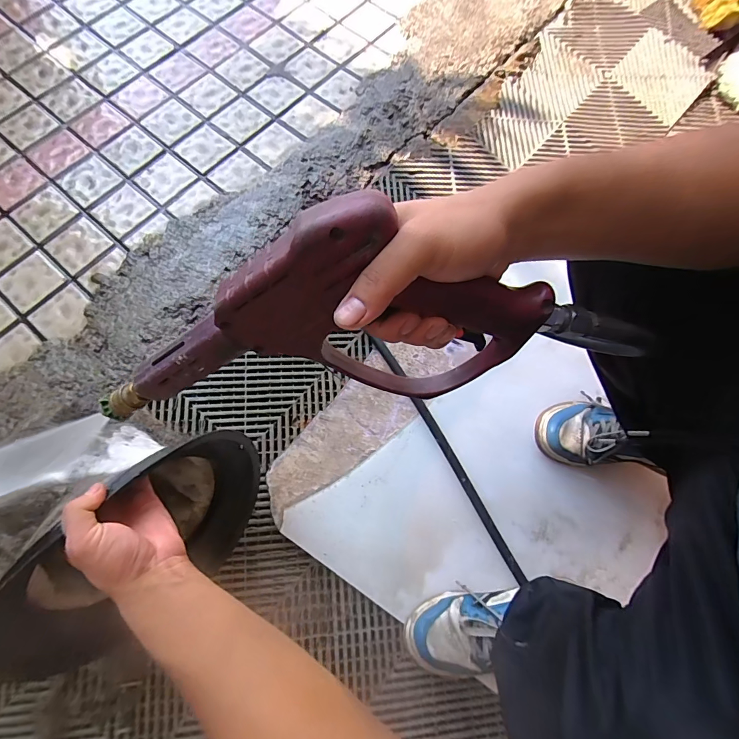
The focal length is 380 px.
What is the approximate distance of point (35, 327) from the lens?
2.358 ft

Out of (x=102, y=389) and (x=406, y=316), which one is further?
(x=102, y=389)

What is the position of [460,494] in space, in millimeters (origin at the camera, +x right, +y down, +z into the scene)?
(159, 217, 667)

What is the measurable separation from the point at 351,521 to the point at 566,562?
14.76 inches

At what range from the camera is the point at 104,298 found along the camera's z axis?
729 millimetres

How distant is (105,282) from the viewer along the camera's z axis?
74.5 centimetres

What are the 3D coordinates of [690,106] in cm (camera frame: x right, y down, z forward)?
(82.1, -67.3, 98.4)

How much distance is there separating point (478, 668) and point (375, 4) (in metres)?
1.437

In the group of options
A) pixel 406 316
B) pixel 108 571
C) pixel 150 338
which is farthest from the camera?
pixel 150 338

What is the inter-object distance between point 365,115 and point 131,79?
1.901ft

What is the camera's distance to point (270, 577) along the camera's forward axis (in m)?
0.603

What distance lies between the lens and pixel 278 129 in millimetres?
871

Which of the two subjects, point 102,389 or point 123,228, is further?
point 123,228

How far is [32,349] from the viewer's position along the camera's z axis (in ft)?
2.309

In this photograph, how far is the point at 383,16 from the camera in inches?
38.67

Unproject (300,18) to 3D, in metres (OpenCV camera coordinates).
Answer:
(-0.178, -0.899, 0.983)

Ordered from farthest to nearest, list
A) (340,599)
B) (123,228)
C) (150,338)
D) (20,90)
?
(20,90), (123,228), (150,338), (340,599)

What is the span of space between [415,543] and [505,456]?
0.222 metres

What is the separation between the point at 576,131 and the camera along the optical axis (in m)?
0.912

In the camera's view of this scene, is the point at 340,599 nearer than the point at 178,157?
Yes

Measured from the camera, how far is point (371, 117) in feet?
2.866

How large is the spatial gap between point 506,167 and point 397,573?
0.853 m

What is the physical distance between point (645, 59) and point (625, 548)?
3.858ft
